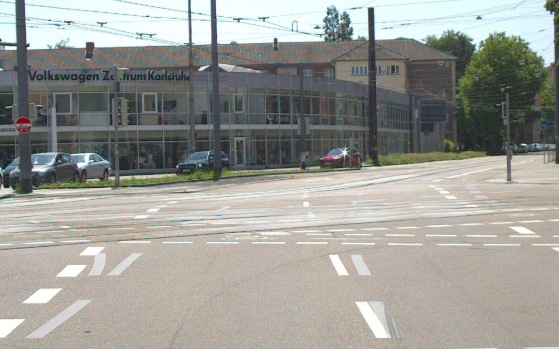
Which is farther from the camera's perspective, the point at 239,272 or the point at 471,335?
the point at 239,272

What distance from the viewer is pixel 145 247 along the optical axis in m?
22.8

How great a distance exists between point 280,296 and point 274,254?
561 centimetres

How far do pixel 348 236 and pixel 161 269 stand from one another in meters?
6.45

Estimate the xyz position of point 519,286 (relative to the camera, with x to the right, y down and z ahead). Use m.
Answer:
(2.72, 1.26, 17.74)

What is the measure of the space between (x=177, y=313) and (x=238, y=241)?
933 centimetres

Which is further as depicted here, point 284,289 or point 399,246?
point 399,246

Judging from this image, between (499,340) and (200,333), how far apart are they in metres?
2.54

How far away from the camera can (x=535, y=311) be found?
1533 cm

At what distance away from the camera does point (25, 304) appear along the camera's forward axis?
1563cm

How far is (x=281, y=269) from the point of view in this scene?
19.7 metres

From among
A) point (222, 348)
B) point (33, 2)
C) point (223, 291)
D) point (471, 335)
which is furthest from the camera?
point (33, 2)

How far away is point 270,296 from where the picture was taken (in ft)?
54.2

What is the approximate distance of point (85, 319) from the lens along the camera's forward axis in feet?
47.4

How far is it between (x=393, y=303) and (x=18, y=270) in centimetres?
563

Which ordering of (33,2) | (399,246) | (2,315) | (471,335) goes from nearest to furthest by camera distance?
(471,335) < (2,315) < (399,246) < (33,2)

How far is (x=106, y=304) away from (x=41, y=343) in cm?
306

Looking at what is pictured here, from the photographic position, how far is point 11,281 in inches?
717

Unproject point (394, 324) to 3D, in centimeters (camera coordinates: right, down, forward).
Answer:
(104, 136, 1417)

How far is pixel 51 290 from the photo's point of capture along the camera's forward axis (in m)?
17.2

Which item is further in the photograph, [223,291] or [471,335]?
[223,291]

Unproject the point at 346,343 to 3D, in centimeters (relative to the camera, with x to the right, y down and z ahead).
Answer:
(55, 138, 1270)

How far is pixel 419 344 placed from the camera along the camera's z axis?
41.7 ft
